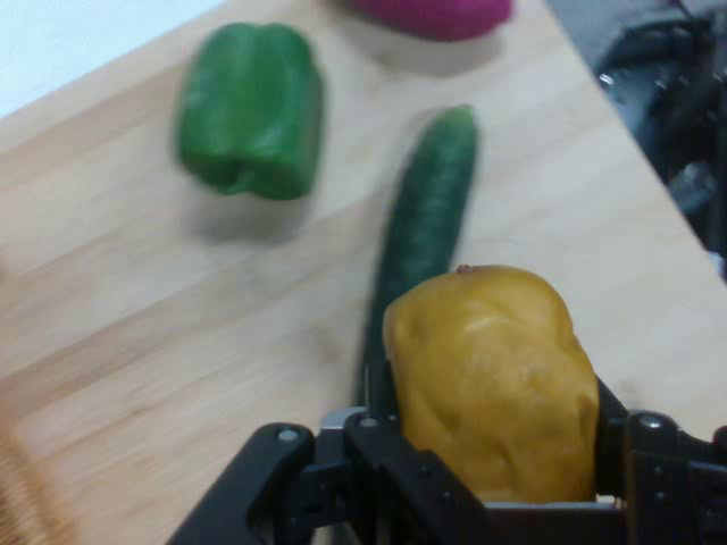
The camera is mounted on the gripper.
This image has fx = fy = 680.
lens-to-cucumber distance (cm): 32
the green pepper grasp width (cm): 7
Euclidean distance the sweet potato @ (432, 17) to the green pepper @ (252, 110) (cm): 11
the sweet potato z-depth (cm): 36
